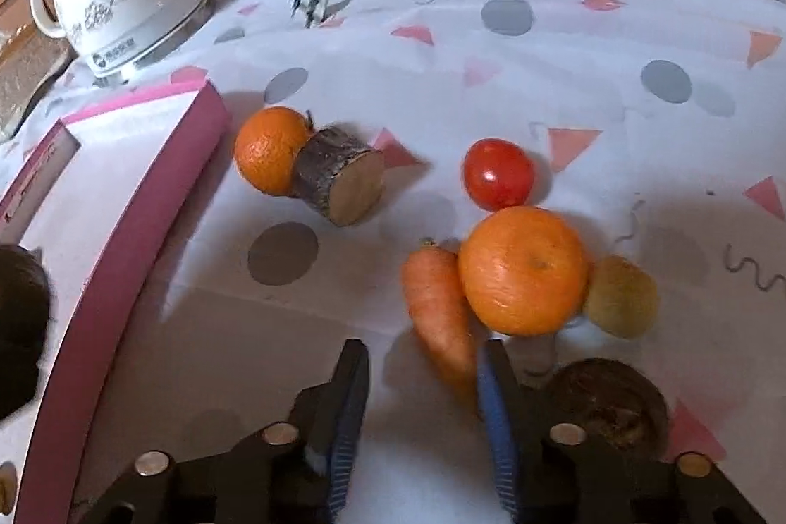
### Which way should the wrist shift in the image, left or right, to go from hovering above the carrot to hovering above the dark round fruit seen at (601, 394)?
Right.

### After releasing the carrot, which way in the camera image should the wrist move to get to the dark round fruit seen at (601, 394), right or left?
Right.

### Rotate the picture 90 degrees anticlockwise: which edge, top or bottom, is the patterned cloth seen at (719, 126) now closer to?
Top.

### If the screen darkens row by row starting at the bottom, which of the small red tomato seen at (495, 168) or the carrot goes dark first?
The carrot.

